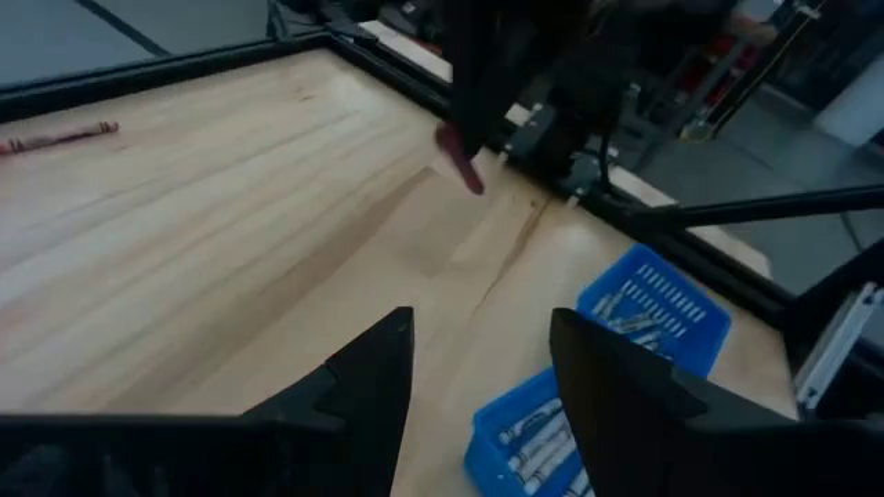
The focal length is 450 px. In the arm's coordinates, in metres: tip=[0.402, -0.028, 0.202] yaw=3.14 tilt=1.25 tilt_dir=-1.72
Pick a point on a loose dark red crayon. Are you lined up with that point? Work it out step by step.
Loose dark red crayon: pixel (57, 138)
Spot straight below the gripper: below the image
Offset right in the image: about -0.267 m
Offset up in the image: about 0.259 m
Image right, in the arm's axes = (cos(yaw), sin(yaw)) = (cos(3.14), sin(3.14)) = (-1.000, 0.002)
Image up, in the arm's axes = (-sin(yaw), cos(yaw)) = (-0.002, -1.000)
Move = offset right * image right + offset up * image up = -0.267 * (-1.000, 0.002) + 0.259 * (-0.002, -1.000) = (0.266, -0.260) m
Goal = tip + move = (0.402, -0.028) + (0.266, -0.260) = (0.668, -0.288) m
Length of the move = sqrt(0.266^2 + (-0.260)^2) = 0.372 m
Lined up (within 0.02 m)? 0.372 >= 0.02, so no
